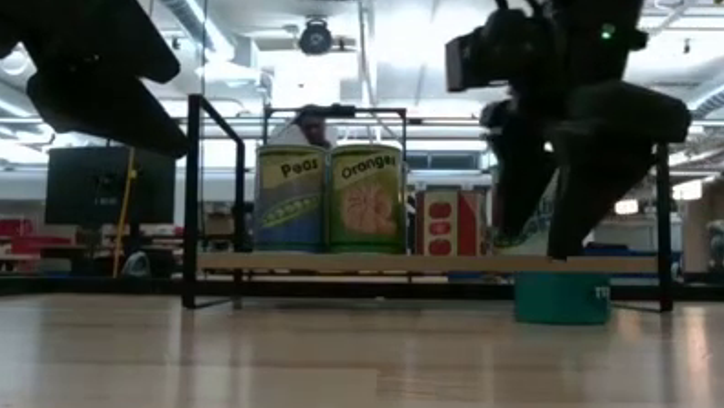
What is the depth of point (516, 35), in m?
0.329
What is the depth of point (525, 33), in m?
0.330
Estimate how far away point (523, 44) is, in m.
0.347
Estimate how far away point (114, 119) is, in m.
0.305
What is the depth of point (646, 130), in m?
0.291
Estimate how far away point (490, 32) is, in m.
0.327
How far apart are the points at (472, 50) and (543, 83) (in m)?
0.048
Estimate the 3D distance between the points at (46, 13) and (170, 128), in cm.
9.4
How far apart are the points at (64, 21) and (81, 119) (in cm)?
9.1
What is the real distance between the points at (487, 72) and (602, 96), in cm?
8.0
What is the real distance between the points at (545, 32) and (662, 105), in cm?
9.2
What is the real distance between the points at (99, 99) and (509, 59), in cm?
21.9
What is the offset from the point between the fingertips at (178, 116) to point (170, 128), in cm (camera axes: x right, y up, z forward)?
-1.5, -0.1, 3.4
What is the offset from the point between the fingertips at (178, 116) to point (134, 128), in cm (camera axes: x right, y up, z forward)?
-3.3, -0.2, 3.2
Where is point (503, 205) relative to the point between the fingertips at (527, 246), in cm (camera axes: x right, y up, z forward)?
-0.7, 2.6, 3.7
